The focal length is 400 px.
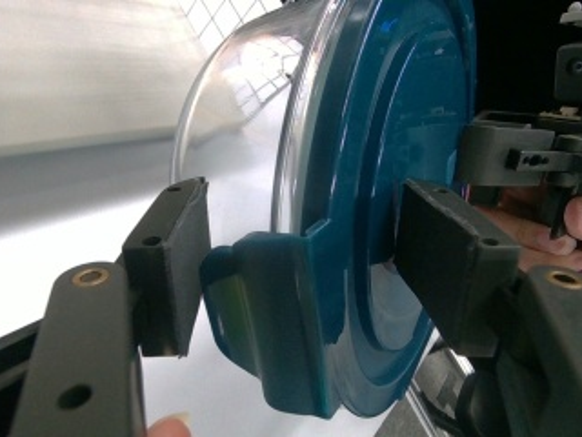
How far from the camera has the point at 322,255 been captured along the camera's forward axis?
86mm

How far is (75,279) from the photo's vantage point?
0.072 metres

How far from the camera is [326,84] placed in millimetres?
90

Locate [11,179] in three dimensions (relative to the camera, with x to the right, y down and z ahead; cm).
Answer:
(-16.5, -2.3, 22.6)

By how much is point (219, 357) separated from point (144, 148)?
16.5cm

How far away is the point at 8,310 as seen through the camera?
19.8cm

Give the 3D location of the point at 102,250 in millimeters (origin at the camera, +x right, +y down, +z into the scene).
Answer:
(-119, 20, 245)

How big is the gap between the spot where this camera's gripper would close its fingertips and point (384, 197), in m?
0.024

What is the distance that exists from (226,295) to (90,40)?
27.9cm

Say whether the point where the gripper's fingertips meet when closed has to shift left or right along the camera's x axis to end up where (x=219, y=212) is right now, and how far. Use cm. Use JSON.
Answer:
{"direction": "left", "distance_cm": 2.2}

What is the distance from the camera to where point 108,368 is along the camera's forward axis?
5.4cm

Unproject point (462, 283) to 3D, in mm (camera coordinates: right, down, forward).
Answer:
(36, 14, 84)

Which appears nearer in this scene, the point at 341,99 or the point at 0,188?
the point at 341,99

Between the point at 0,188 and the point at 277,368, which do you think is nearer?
the point at 277,368

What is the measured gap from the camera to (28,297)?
0.206 m

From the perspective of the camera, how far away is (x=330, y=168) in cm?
8.8

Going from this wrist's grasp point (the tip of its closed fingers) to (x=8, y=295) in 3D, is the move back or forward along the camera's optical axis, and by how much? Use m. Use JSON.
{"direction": "forward", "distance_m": 0.093}

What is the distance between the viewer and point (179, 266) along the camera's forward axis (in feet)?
0.270

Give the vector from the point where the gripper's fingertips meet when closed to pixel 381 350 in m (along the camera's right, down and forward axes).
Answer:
(0.029, 0.049, 0.026)

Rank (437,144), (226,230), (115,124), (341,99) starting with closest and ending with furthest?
(341,99)
(226,230)
(437,144)
(115,124)

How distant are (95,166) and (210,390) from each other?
168mm

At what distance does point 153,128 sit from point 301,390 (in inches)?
9.95

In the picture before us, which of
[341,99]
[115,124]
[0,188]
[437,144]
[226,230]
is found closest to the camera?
[341,99]

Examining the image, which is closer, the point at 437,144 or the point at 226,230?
the point at 226,230

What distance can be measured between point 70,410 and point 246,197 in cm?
6.5

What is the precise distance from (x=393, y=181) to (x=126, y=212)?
0.206 m

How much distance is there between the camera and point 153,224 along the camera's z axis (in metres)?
0.084
